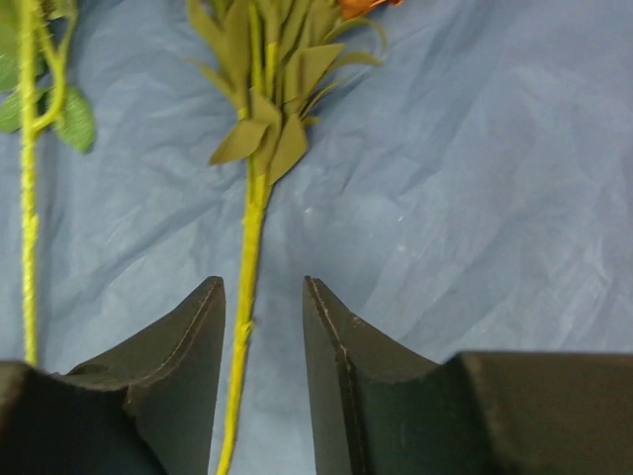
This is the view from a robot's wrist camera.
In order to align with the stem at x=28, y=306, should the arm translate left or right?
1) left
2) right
1

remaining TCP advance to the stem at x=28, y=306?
1.6 centimeters

